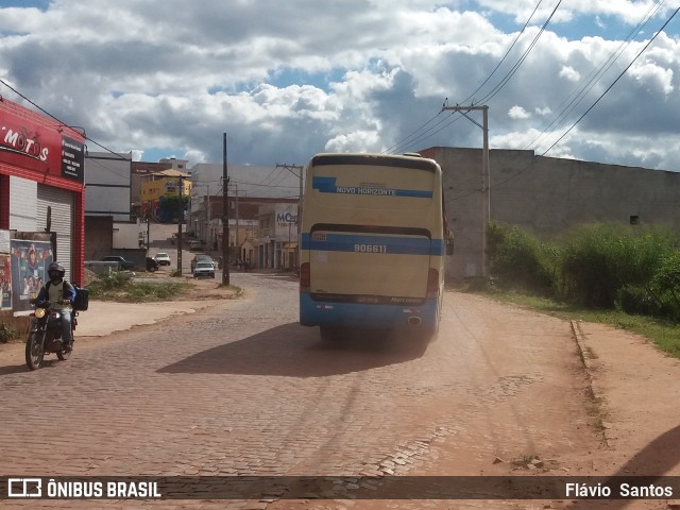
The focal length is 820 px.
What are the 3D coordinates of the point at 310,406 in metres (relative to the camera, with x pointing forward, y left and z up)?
(9.68, 0.34, -1.78)

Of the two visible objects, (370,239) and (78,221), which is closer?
(370,239)

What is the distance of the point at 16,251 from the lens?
16.8 metres

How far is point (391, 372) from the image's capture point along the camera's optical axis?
42.4ft

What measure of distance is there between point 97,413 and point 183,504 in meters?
3.46

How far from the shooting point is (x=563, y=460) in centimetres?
750

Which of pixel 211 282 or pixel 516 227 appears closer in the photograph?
pixel 516 227

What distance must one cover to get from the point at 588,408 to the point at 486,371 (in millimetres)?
3211

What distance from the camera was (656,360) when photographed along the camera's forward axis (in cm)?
1407

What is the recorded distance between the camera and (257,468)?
6805 millimetres

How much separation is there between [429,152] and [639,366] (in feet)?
133

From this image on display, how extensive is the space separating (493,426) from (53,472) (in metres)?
4.65

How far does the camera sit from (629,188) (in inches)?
2126

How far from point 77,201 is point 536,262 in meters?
21.6

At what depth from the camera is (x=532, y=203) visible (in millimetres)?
53375

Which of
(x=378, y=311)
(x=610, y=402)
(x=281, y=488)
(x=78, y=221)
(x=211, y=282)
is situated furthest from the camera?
(x=211, y=282)

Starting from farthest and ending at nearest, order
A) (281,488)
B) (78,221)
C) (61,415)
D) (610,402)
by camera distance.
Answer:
(78,221)
(610,402)
(61,415)
(281,488)

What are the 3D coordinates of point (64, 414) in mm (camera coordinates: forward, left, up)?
(8836, 2957, -1715)

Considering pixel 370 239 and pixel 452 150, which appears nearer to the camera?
pixel 370 239

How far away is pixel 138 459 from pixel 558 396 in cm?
627

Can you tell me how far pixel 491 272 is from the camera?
42.1m

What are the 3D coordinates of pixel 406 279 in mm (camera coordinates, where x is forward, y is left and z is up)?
(14750, -1189, -447)

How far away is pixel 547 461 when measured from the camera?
745cm
